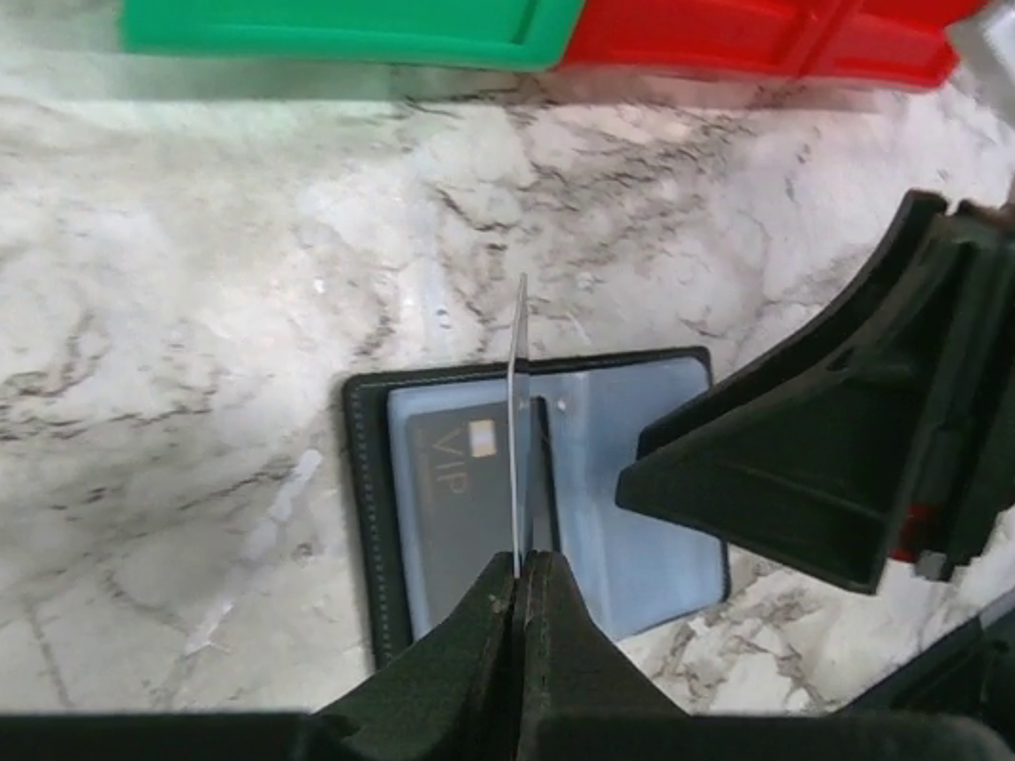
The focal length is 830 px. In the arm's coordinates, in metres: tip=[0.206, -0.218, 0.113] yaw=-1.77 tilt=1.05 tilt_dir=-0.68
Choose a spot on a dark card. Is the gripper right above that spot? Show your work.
Dark card: pixel (457, 499)
Going straight down, the gripper lands at: (300, 534)
Gap right in the image ≈ 0.045 m
Gap up in the image ≈ 0.009 m
Image right, in the arm's axes = (cos(yaw), sin(yaw)) = (cos(-1.77), sin(-1.77)) = (-0.198, -0.980)
Image up, in the arm's axes = (-sin(yaw), cos(yaw)) = (0.980, -0.198)
Move = gap right · image right + gap up · image up = 0.045 · (-0.198, -0.980) + 0.009 · (0.980, -0.198) = (0.000, -0.046) m
Target = tip + move = (0.206, -0.218) + (0.000, -0.046) = (0.206, -0.264) m
Length of the move = √(0.000² + (-0.046)²) = 0.046 m
Lined up (within 0.02 m)? 0.046 ≥ 0.02, so no
